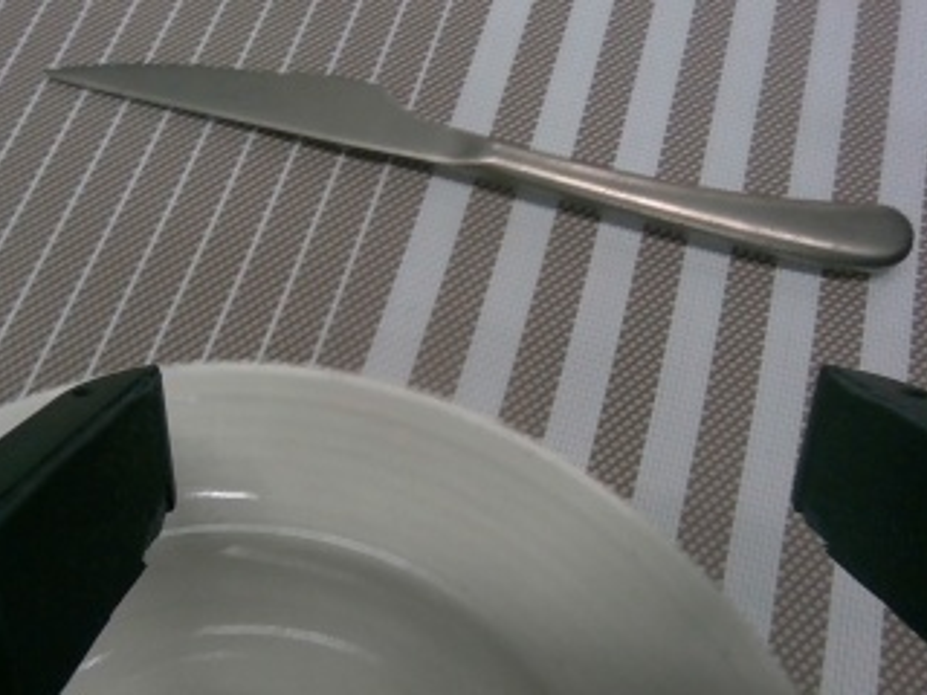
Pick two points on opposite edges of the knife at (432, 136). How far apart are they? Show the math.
Actual span: about 20.9 cm
Endpoints: (126, 64), (907, 249)
Span in pixels = sqrt((907 - 126)^2 + (249 - 64)^2) = 803 px
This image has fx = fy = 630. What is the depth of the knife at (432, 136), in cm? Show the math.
Distance from the camera = focal length * actual span / span in pixels = 630 * 20.9 / 803 = 16.4 cm
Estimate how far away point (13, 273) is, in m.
0.157
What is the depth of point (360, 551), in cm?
11.3
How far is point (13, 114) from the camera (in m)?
0.170
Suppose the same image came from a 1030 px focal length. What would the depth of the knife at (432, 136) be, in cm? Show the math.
Distance from the camera = focal length * actual span / span in pixels = 1030 * 20.9 / 803 = 26.8 cm
